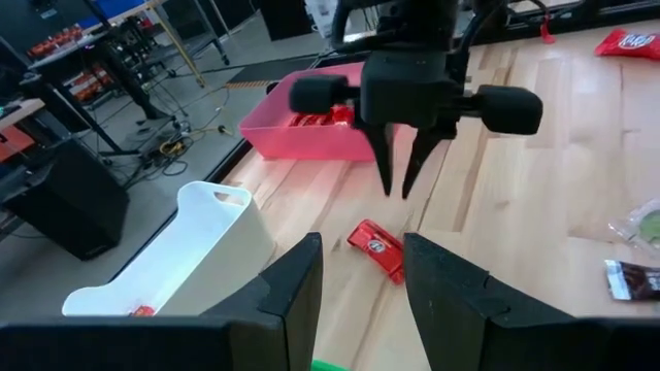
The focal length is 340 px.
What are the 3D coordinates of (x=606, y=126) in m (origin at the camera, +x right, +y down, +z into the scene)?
(0.305, -0.070, 0.368)

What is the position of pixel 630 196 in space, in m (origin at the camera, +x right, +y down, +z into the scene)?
(0.270, 0.007, 0.300)

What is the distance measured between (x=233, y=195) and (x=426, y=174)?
235 millimetres

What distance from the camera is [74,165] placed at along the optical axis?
7.011 feet

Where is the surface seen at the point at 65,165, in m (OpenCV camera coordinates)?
(-1.654, -0.143, 2.043)

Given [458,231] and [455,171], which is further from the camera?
[455,171]

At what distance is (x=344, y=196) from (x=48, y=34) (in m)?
3.21

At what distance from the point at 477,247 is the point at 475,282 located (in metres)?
0.27

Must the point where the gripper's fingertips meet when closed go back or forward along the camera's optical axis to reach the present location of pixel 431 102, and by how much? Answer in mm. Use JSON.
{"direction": "forward", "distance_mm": 83}

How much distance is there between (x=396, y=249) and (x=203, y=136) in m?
2.93

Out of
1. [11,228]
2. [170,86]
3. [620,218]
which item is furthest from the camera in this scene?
[170,86]

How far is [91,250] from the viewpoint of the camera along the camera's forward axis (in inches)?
82.49

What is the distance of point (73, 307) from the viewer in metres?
0.33

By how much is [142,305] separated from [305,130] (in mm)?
302

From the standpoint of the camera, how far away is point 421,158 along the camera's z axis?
272 millimetres

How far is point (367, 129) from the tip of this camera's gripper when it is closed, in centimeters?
16.9

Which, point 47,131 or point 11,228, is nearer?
point 47,131

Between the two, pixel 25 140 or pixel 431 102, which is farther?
pixel 25 140

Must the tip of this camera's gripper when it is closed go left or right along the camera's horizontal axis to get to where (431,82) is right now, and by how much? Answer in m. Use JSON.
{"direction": "right", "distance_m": 0.045}

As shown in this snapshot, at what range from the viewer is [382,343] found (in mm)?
282

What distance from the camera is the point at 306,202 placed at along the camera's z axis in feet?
1.49

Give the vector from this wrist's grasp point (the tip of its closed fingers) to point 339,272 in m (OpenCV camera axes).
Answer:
(-0.003, 0.069, 0.241)

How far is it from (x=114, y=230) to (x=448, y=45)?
2487mm

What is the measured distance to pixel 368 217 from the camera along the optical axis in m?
0.39

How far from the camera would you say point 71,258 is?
2194mm

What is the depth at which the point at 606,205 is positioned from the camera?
0.30m

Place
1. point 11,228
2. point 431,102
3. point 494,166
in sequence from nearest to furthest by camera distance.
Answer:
point 431,102
point 494,166
point 11,228
